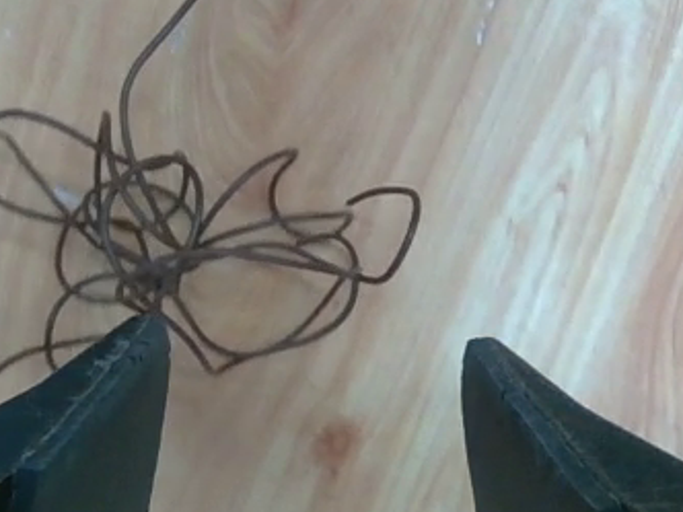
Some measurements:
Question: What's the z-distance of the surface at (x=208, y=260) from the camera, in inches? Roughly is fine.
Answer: I'd say 10 in.

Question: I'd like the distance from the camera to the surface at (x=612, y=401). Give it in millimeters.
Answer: 264 mm.

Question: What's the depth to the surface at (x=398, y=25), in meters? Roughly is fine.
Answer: Roughly 0.25 m.

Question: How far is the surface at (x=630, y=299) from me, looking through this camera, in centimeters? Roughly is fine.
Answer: It's roughly 26 cm from the lens.

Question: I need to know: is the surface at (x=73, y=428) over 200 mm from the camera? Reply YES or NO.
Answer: NO.

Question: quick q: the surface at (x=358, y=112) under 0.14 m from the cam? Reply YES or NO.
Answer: NO.

